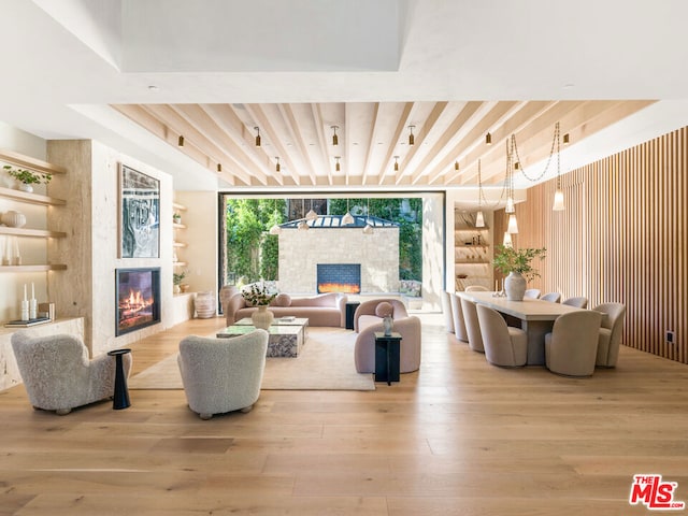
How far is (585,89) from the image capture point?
11.8 feet

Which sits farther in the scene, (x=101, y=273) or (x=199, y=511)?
(x=101, y=273)

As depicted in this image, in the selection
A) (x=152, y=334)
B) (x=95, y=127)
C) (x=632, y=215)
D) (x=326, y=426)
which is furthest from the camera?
(x=152, y=334)

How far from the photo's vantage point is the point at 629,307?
5848mm

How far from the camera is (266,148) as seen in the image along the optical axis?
6.62 metres

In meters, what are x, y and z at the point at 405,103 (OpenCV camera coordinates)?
(0.76, -1.89, 4.78)

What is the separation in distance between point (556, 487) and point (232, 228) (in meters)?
14.5

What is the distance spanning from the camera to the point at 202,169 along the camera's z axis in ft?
24.8

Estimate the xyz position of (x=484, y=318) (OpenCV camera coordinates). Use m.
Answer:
(1.75, 0.76, 4.88)

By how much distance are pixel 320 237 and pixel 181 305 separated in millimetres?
4907

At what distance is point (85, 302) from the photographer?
523 centimetres

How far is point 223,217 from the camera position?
9648 mm

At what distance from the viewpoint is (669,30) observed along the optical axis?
267 cm

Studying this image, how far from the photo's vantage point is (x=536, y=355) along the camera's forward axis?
15.9 ft

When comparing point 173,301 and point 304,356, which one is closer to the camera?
point 304,356

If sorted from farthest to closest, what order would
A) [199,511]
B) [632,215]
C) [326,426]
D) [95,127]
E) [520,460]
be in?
[632,215] → [95,127] → [326,426] → [520,460] → [199,511]

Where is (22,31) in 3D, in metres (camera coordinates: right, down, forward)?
(-2.23, -1.57, 2.70)

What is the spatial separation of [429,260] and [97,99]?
8.09 meters

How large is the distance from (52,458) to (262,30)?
11.5ft

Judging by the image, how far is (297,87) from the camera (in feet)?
11.6

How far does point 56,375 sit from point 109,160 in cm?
345

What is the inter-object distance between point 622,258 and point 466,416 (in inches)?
172
